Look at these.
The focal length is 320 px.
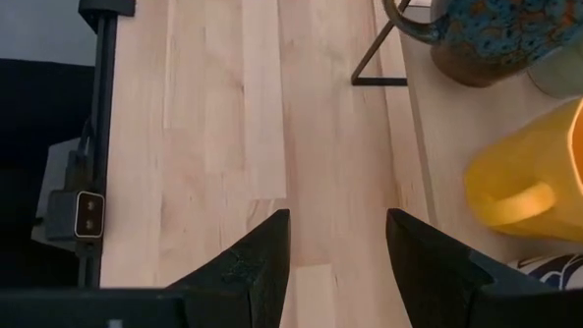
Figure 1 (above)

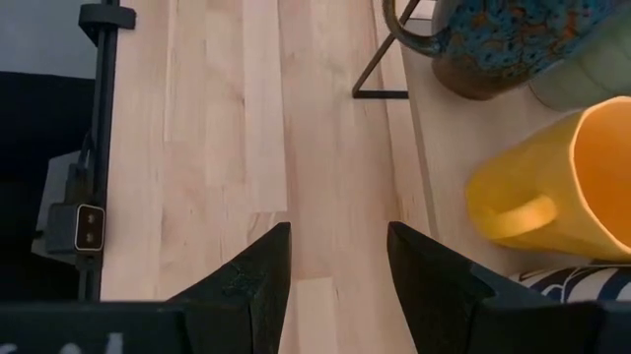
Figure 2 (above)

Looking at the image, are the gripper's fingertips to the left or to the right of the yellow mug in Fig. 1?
left

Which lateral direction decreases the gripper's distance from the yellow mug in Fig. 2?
right

